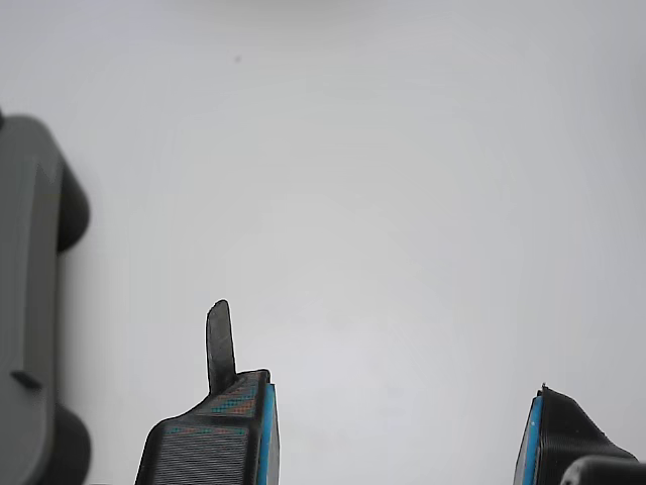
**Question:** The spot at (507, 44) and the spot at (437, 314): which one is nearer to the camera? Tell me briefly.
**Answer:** Pretty sure it's the spot at (437, 314).

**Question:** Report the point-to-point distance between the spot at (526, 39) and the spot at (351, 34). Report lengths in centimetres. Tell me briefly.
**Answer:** Approximately 9.9 cm.

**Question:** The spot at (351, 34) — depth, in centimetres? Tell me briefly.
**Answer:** Depth: 36.3 cm.

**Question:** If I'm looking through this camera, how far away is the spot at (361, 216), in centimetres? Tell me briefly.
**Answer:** That's 31.6 cm.

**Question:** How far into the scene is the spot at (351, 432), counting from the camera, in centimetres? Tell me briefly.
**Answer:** Roughly 27.5 cm.

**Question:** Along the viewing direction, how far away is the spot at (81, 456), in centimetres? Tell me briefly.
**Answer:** Approximately 26.2 cm.

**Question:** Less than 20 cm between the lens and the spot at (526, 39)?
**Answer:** no

